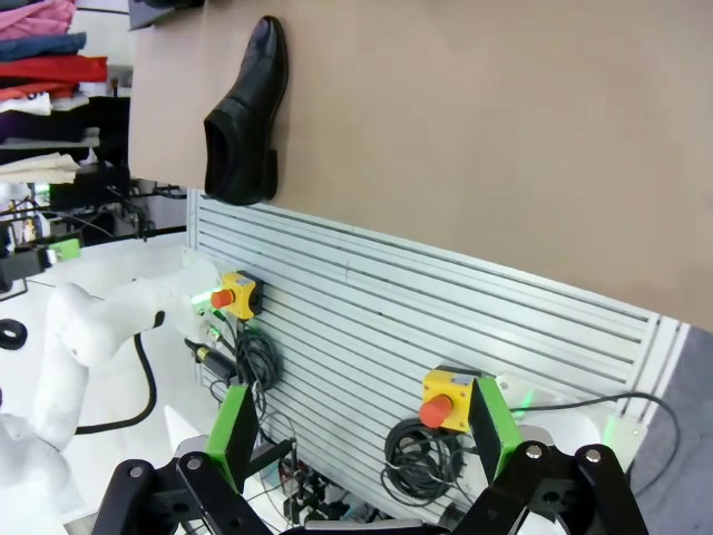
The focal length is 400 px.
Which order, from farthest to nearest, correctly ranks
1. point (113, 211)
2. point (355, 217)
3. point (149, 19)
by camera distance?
1. point (113, 211)
2. point (149, 19)
3. point (355, 217)

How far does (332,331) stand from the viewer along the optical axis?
2.455 ft

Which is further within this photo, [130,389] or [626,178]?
[130,389]

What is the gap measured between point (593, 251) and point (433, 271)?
283mm

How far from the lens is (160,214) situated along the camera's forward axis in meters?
2.716

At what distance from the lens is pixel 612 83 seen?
0.283 metres

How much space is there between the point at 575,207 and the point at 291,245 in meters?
0.543

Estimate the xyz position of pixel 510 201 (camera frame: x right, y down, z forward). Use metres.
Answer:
(0.152, -0.073, 0.371)

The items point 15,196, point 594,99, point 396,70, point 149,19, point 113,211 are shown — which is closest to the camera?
point 594,99

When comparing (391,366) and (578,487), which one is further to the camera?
(391,366)

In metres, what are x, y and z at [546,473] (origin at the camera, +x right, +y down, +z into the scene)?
(0.050, 0.052, 0.089)

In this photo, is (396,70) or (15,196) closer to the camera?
(396,70)

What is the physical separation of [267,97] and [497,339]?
0.461 meters

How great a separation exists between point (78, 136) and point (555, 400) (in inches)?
78.68

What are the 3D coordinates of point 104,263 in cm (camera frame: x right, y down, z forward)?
(-68.4, -3.3, 95.0)

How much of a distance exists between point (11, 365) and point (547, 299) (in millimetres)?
1307

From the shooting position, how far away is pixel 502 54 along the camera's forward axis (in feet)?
1.110

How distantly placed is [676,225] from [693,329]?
91.2 centimetres

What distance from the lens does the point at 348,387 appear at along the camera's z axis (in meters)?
0.755

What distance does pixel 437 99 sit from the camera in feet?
1.288

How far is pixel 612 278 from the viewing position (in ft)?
1.067

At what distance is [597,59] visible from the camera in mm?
285

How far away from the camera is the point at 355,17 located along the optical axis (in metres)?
0.423
